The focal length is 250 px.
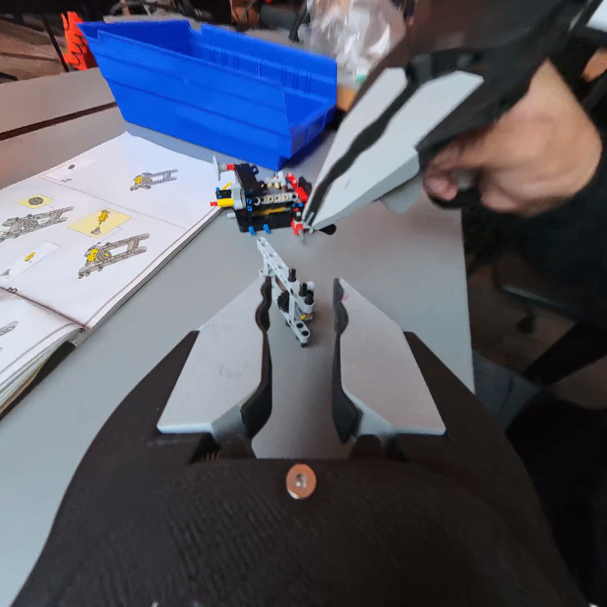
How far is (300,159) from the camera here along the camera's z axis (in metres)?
0.40

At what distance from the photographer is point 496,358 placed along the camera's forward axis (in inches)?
41.62

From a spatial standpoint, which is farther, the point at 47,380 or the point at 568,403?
the point at 568,403

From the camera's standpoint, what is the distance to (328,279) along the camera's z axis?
0.25 m

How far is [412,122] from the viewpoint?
5.13 inches

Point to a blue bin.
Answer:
[213,85]

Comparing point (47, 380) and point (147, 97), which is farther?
point (147, 97)

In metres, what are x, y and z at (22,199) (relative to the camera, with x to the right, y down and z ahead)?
(-0.276, -0.102, 0.250)

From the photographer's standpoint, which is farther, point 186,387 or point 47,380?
point 47,380

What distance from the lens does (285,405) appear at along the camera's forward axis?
172 mm

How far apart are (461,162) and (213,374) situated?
18.3 centimetres

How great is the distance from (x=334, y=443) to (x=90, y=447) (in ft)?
0.45

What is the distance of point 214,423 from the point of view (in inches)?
2.51

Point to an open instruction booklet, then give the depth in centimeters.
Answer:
(98, 213), 25.4 centimeters

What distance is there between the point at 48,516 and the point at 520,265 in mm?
482

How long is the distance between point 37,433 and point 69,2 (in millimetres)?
2217

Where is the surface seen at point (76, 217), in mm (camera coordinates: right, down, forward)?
(-218, -82, 245)

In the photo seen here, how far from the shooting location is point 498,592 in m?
0.04

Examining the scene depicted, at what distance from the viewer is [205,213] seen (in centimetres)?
27.8
